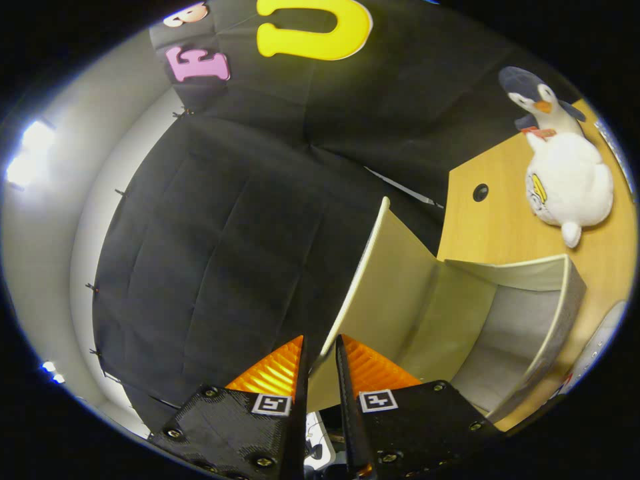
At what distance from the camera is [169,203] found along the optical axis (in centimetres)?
87.7

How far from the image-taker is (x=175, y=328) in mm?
761

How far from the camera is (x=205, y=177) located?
938mm

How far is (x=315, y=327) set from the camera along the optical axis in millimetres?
858

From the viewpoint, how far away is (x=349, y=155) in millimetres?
927

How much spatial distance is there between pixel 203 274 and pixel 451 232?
3.211 feet

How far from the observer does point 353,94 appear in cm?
54.0

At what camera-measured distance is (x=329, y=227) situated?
0.925 m

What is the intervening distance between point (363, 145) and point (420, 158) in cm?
24.0

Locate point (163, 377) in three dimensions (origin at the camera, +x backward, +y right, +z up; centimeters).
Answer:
(-66.6, -80.3, -79.3)

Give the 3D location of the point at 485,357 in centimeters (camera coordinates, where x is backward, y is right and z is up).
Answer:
(-24.7, 29.5, -23.3)

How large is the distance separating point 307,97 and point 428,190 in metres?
0.676

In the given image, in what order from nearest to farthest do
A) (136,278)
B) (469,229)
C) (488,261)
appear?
(488,261) → (469,229) → (136,278)

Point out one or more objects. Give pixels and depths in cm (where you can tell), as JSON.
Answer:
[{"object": "plush penguin", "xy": [560, 160]}, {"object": "worktop", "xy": [500, 227], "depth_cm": 41.6}, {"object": "storage box", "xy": [527, 326]}]

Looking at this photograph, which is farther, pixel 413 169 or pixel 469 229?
pixel 413 169

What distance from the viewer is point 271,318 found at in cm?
84.9

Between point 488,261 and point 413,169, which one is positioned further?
point 413,169

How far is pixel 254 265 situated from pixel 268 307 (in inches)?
8.21
